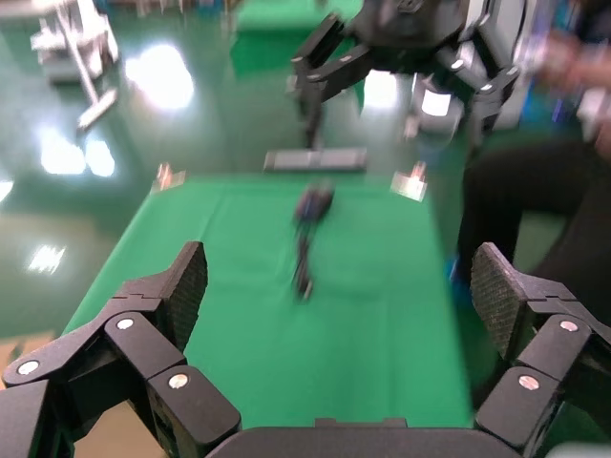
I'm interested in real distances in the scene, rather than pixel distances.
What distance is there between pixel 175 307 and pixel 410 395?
452 mm

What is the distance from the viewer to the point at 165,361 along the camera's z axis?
0.091 metres

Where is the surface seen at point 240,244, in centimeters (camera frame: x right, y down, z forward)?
(-10.8, 2.6, 69.0)

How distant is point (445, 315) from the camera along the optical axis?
579 mm

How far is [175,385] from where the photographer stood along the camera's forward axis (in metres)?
0.084

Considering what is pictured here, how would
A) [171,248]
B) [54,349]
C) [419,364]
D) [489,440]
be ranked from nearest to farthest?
1. [489,440]
2. [54,349]
3. [419,364]
4. [171,248]

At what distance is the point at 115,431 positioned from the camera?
1.626ft

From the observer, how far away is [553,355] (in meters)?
0.090

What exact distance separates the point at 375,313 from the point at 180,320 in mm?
486

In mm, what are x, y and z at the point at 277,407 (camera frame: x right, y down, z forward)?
(-34, 219, 504)

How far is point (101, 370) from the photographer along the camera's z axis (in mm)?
98

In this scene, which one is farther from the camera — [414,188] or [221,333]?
[414,188]

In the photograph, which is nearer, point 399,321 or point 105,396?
point 105,396

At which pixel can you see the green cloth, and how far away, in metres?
[367,323], 0.576 metres

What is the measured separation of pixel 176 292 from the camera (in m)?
0.126

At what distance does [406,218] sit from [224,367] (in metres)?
0.383

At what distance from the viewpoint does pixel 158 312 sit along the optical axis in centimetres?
11.5

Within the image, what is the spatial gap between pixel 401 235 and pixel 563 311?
58.2cm
